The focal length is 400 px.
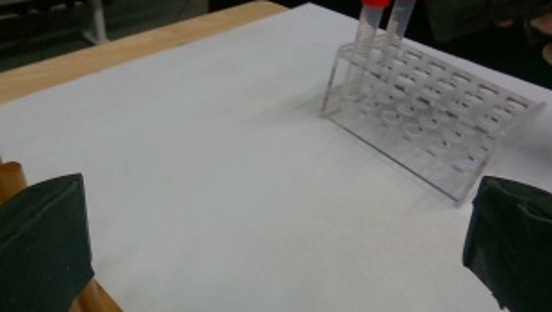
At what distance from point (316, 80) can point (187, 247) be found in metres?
0.280

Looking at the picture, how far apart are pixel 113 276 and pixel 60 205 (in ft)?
0.593

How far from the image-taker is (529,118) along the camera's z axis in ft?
1.066

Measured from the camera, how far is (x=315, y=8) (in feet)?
2.197

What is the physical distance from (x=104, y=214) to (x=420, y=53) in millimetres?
315

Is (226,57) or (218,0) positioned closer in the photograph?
(226,57)

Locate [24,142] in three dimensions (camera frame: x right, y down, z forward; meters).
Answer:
(-0.210, -0.012, 0.310)

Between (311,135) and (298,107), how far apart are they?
0.153ft

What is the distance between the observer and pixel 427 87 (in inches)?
13.37

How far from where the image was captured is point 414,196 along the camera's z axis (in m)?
0.333

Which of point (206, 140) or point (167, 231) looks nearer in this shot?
point (167, 231)

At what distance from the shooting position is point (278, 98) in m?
0.426

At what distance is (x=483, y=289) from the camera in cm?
26.9

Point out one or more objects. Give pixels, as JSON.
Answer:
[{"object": "clear rack", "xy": [425, 107]}]

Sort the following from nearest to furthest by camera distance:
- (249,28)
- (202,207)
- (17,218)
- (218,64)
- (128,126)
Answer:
1. (17,218)
2. (202,207)
3. (128,126)
4. (218,64)
5. (249,28)

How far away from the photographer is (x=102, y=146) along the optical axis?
32.3cm

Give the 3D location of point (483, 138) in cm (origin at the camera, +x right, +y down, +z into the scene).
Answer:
(15.1, -1.2, 30.4)

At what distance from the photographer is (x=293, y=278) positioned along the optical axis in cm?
25.1
